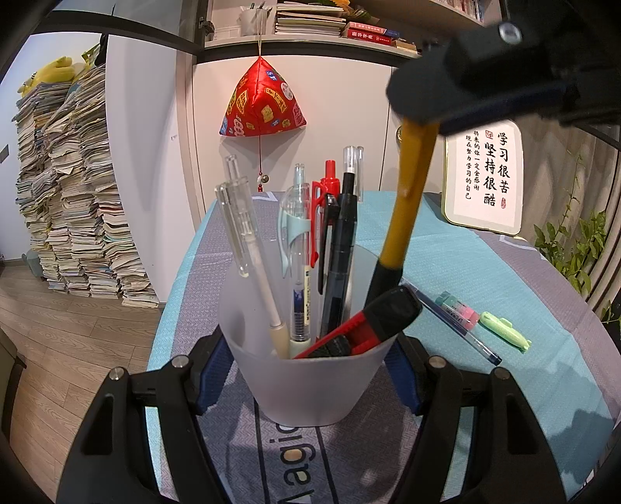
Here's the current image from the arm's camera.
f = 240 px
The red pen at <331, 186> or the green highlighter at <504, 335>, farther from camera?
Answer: It would be the green highlighter.
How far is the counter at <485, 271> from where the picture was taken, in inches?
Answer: It's 10in away.
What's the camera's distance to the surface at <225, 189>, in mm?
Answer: The depth is 88mm.
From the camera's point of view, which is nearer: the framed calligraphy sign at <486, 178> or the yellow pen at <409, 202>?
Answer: That would be the yellow pen.
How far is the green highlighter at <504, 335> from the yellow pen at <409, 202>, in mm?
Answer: Close to 204mm.
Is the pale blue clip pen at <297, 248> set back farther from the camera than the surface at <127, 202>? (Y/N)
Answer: N
